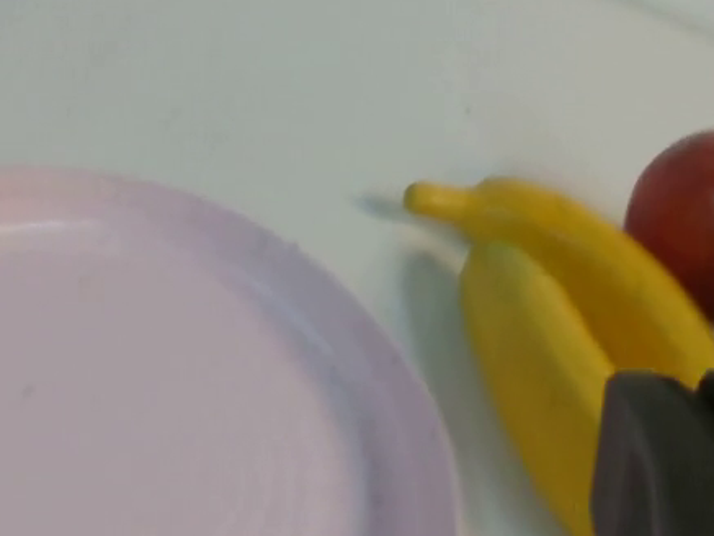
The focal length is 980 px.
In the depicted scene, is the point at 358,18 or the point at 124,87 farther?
the point at 358,18

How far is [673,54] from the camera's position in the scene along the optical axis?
2.251ft

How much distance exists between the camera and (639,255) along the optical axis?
0.395 meters

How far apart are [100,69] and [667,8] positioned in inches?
19.76

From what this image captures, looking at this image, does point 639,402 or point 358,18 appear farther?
point 358,18

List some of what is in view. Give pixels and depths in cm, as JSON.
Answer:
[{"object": "pink plate", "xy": [71, 404], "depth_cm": 26.4}, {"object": "bananas", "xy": [592, 263], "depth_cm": 39.0}]

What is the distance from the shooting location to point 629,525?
84 millimetres

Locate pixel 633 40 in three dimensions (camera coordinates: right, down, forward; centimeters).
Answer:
(18.7, -15.5, 67.8)

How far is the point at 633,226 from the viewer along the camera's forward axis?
443 millimetres

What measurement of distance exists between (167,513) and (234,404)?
0.044m

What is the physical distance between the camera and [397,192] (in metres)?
0.418

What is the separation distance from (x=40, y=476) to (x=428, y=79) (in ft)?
1.073

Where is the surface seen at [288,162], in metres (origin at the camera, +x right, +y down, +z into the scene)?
(-0.028, -0.043, 0.400)

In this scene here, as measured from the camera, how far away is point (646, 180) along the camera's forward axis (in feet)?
1.449

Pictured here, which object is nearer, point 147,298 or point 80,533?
point 80,533

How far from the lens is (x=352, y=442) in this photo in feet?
0.965

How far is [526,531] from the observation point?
0.991 feet

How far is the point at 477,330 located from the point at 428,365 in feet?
0.079
